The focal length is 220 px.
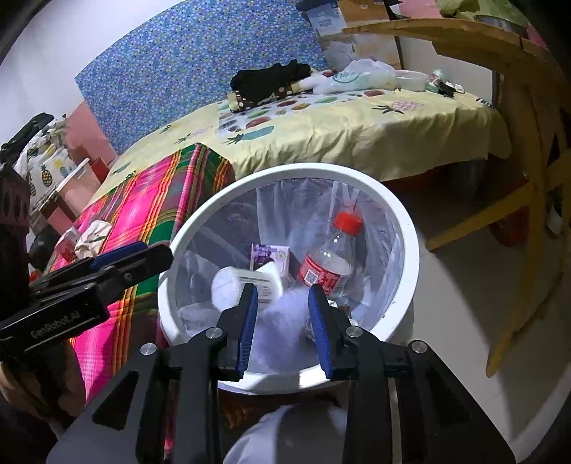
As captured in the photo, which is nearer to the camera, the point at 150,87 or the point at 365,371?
the point at 365,371

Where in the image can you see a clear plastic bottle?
(330, 264)

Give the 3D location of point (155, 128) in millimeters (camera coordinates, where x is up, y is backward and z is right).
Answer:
(751, -1216, -859)

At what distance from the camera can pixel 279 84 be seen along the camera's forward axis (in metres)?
0.868

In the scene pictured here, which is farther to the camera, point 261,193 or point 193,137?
point 193,137

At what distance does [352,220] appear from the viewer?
0.235 m

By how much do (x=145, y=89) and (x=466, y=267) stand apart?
192.8 cm

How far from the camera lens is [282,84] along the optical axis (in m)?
0.869

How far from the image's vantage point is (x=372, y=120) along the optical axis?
49.5 centimetres

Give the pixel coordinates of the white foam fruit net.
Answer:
[286,314]

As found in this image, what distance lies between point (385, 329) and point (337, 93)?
0.938 metres

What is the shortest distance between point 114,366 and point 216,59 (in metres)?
1.495

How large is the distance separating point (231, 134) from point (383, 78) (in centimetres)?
67.0

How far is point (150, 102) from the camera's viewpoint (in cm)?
107.6

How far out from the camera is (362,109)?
1.877 feet

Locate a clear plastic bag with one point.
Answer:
[378,243]

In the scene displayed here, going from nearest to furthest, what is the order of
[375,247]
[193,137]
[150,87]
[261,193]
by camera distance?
[375,247] < [261,193] < [193,137] < [150,87]

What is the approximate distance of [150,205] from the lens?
327mm

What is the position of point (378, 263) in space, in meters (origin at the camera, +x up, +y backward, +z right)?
(-0.030, -0.233, 0.113)

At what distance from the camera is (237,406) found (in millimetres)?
176
